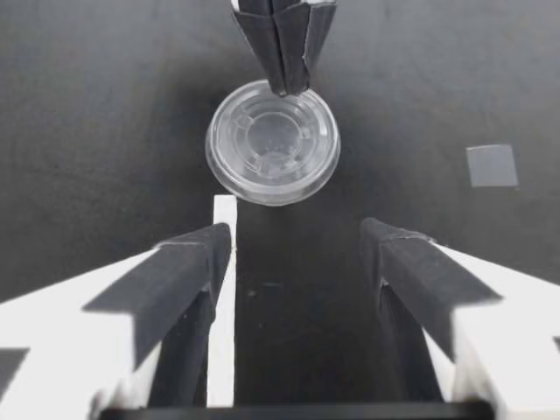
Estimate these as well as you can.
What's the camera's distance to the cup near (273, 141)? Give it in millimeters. Seen from the camera, the cup near (273, 141) lies at a depth of 216 mm.
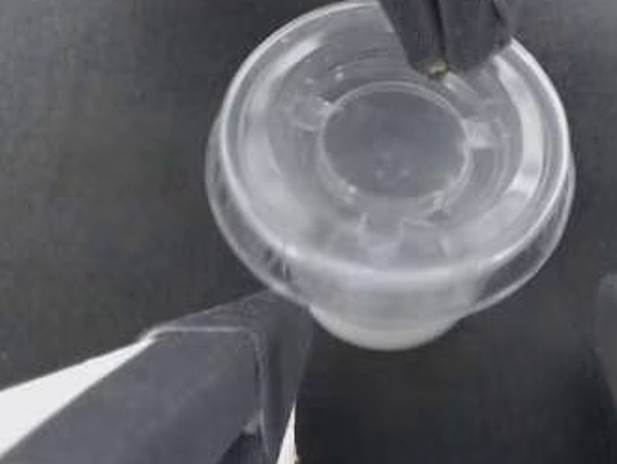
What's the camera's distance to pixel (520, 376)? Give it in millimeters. Seen from the camera, pixel (520, 376) lies at a depth of 168 mm.
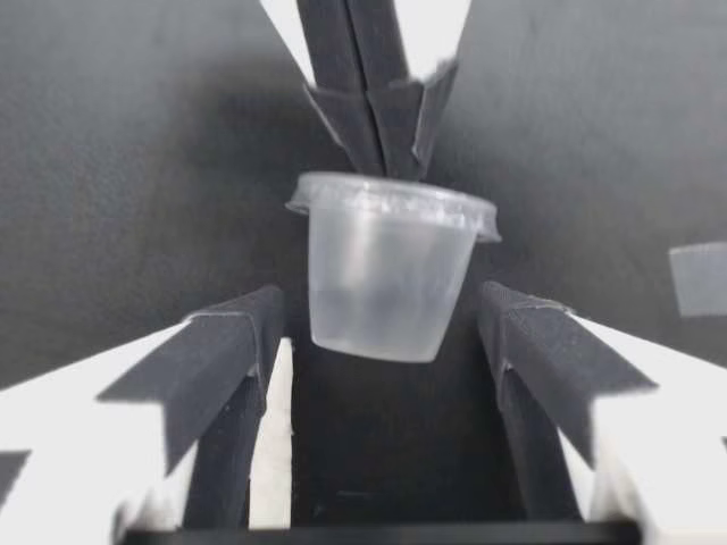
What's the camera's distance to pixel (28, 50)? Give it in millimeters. Seen from the camera, pixel (28, 50) lies at a depth of 195 mm.
